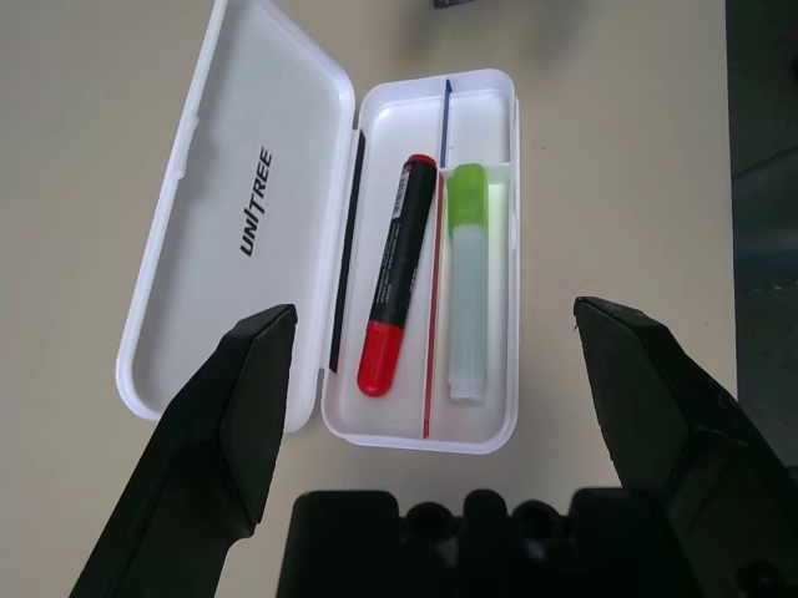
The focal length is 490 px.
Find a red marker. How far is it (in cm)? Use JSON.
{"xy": [419, 171], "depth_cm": 25.2}
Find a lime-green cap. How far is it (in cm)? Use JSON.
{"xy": [466, 187], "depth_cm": 23.7}
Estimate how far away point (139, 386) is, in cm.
16.8
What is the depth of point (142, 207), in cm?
31.4
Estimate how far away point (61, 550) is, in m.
0.248
